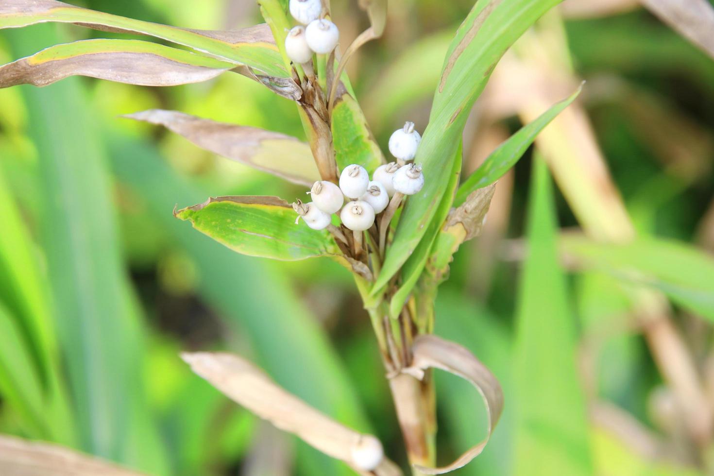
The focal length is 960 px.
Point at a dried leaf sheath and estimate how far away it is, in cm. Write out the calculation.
Pixel: (241, 144)
Endpoints: (124, 116), (317, 170)
Size in the image = √((317 − 124)² + (170 − 116)²) = 200 px
Physical size ≈ 5.8 cm
Depth = focal length × physical size / size in the image = 960 × 5.8 / 200 = 27.8 cm
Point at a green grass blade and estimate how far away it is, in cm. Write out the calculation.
Pixel: (258, 228)
Endpoints: (176, 212), (338, 249)
Size in the image = √((338 − 176)² + (249 − 212)²) = 166 px
Physical size ≈ 4.3 cm
Depth = focal length × physical size / size in the image = 960 × 4.3 / 166 = 24.9 cm
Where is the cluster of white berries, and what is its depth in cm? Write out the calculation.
Pixel: (365, 188)
Endpoints: (296, 222), (420, 139)
Size in the image = √((420 − 296)² + (222 − 139)²) = 149 px
Physical size ≈ 3.6 cm
Depth = focal length × physical size / size in the image = 960 × 3.6 / 149 = 23.2 cm
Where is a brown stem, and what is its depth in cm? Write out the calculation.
Pixel: (387, 220)
Endpoints: (379, 255), (397, 192)
Size in the image = √((397 − 379)² + (255 − 192)²) = 66 px
Physical size ≈ 1.7 cm
Depth = focal length × physical size / size in the image = 960 × 1.7 / 66 = 24.7 cm
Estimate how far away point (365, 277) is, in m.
0.253
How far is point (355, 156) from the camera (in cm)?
25.6
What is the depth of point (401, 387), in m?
0.275
